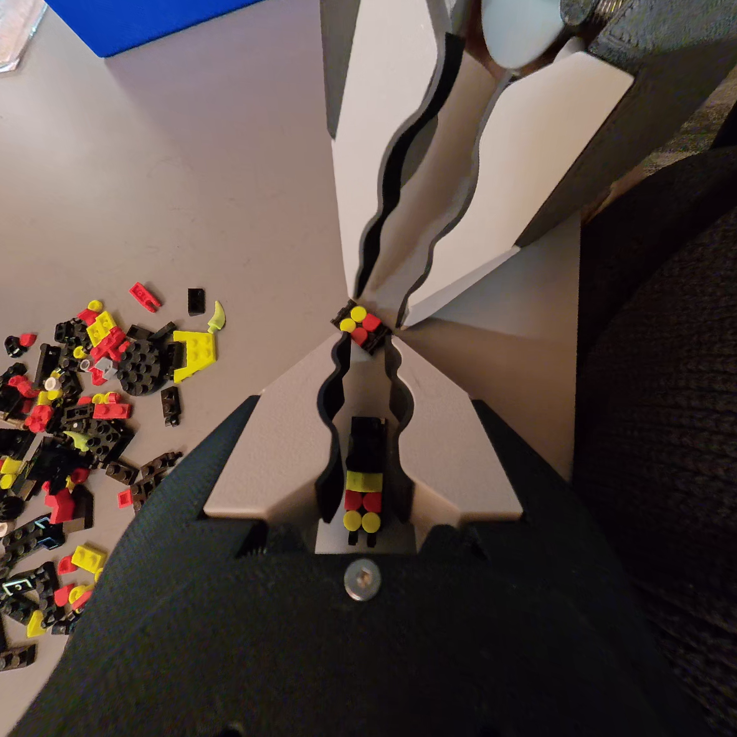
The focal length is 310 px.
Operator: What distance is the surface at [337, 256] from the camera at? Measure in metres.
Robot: I'd say 0.176 metres.
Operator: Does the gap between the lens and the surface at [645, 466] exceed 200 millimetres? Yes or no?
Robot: no
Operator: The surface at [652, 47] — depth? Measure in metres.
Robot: It's 0.062 metres away.
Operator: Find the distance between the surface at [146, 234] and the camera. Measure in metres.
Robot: Estimated at 0.206 metres.
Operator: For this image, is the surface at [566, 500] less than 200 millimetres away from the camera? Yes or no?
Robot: yes
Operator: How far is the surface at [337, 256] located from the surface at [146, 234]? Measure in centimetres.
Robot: Approximately 13.7 centimetres.
